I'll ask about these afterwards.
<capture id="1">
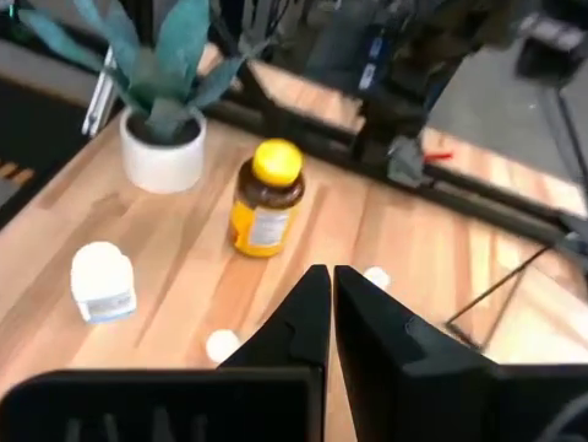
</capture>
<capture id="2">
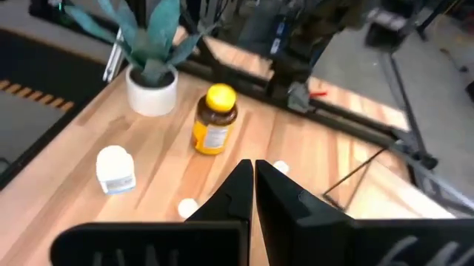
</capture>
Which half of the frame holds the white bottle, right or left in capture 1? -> left
